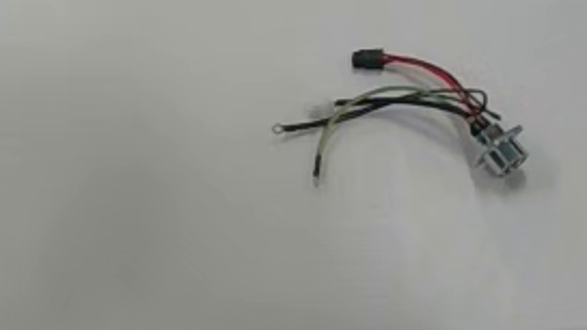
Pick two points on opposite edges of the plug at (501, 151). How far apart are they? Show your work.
True span ≈ 3.9 cm
Opposite edges: (495, 123), (506, 175)
Apparent span = √((506 - 495)² + (175 - 123)²) = 53 px
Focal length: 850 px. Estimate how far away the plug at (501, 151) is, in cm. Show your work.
Depth = focal length · true span / apparent span = 850 · 3.9 / 53 = 62.5 cm
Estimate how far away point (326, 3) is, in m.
0.764
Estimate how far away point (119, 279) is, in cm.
60.7
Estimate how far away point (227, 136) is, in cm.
67.8
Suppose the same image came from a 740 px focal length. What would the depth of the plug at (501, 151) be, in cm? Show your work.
Depth = focal length · true span / apparent span = 740 · 3.9 / 53 = 54.5 cm
